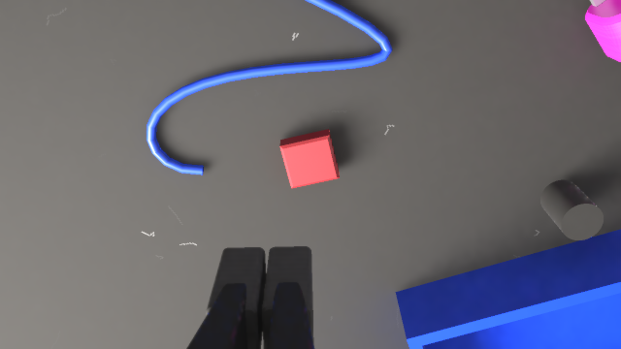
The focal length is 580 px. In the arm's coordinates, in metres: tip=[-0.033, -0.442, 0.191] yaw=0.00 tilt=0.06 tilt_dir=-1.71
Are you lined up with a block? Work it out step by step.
Block: pixel (310, 158)
Where the gripper would land: (290, 80)
Offset right in the picture ~ 0.010 m
Offset up in the picture ~ -0.039 m
Picture right, in the arm's axes = (cos(yaw), sin(yaw)) = (cos(0.00), sin(0.00)) = (1.000, 0.000)
Picture up, in the arm's axes = (-sin(yaw), cos(yaw)) = (0.000, 1.000)
Move = offset right * picture right + offset up * picture up = 0.010 * (1.000, 0.000) + (-0.039) * (0.000, 1.000) = (0.010, -0.039) m
Target = tip + move = (-0.033, -0.442) + (0.010, -0.039) = (-0.023, -0.481) m
Distance to move = sqrt(0.010**2 + (-0.039)**2) = 0.040 m
Lined up (within 0.02 m)? 0.040 >= 0.02, so no
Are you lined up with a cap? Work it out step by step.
Cap: pixel (571, 210)
Where the gripper would land: (290, 80)
Offset right in the picture ~ 0.146 m
Offset up in the picture ~ -0.063 m
Picture right, in the arm's axes = (cos(yaw), sin(yaw)) = (cos(0.00), sin(0.00)) = (1.000, 0.000)
Picture up, in the arm's axes = (-sin(yaw), cos(yaw)) = (0.000, 1.000)
Move = offset right * picture right + offset up * picture up = 0.146 * (1.000, 0.000) + (-0.063) * (0.000, 1.000) = (0.146, -0.063) m
Target = tip + move = (-0.033, -0.442) + (0.146, -0.063) = (0.113, -0.505) m
Distance to move = sqrt(0.146**2 + (-0.063)**2) = 0.159 m
Lined up (within 0.02 m)? 0.159 >= 0.02, so no
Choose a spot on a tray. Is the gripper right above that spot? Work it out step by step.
Tray: pixel (523, 299)
Where the gripper would land: (290, 80)
Offset right in the picture ~ 0.125 m
Offset up in the picture ~ -0.113 m
Picture right, in the arm's axes = (cos(yaw), sin(yaw)) = (cos(0.00), sin(0.00)) = (1.000, 0.000)
Picture up, in the arm's axes = (-sin(yaw), cos(yaw)) = (0.000, 1.000)
Move = offset right * picture right + offset up * picture up = 0.125 * (1.000, 0.000) + (-0.113) * (0.000, 1.000) = (0.125, -0.113) m
Target = tip + move = (-0.033, -0.442) + (0.125, -0.113) = (0.092, -0.555) m
Distance to move = sqrt(0.125**2 + (-0.113)**2) = 0.169 m
Lined up (within 0.02 m)? 0.169 >= 0.02, so no
